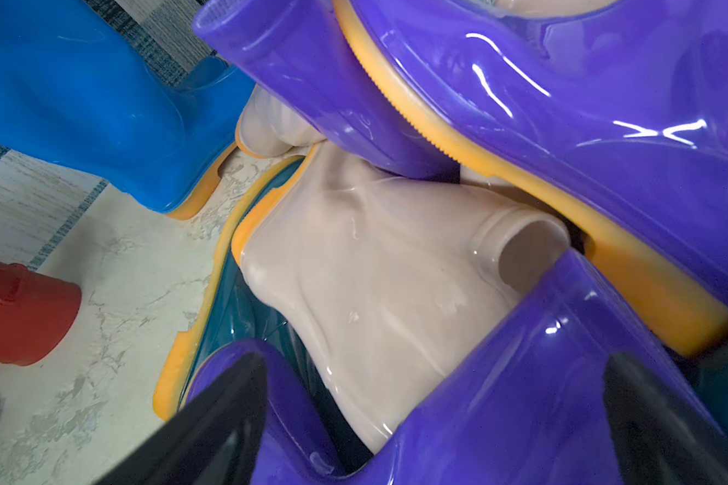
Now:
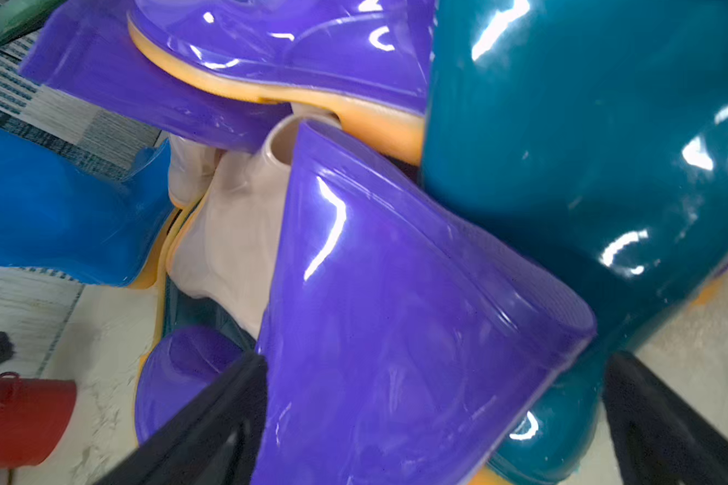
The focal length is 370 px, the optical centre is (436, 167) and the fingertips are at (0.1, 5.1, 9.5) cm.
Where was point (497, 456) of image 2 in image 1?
out of view
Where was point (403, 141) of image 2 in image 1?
[677, 320]
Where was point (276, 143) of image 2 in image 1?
[506, 249]
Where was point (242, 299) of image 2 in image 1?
[335, 357]
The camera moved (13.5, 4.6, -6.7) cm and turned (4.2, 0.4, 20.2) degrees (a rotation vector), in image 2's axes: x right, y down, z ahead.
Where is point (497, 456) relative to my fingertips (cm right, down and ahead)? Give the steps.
Match in image 1: out of view, so can't triangulate
Depth by eye: about 19.7 cm
Right of the camera: about 3.3 cm
Down from the camera: about 14.4 cm
From the fingertips = (right, down, depth) - fingertips = (3.3, 14.4, 19.7) - (0.1, 5.1, 9.5) = (3.2, 9.3, 10.2) cm
Between the fingers? no
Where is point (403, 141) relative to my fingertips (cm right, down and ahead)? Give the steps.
Match in image 1: (677, 320)
Lens distortion: small
Corrected for the turn = (677, 320) rotated by (-4.2, -0.4, -20.2) degrees = (723, 256)
Shift in x = 723 - 403 = 320 px
Pixels from centre = 723 - 436 = 287 px
Depth = (focal length * move right - pixels from centre * move ahead) / shift = (370 * 13.5 - 287 * (-6.7)) / 320 = (4995 - (-1922.9)) / 320 = 6917.9 / 320 = 21.6 cm
Right of the camera = (x - centre x) * depth / focal length = (403 - 436) * 21.6 / 370 = -1.9 cm
Down from the camera = (y - centre y) * depth / focal length = (141 - 167) * 21.6 / 370 = -1.5 cm
From the fingertips = (right, down, depth) - fingertips = (-1.9, -1.5, 21.6) - (0.1, 5.1, 9.5) = (-2.0, -6.6, 12.1) cm
Between the fingers? no
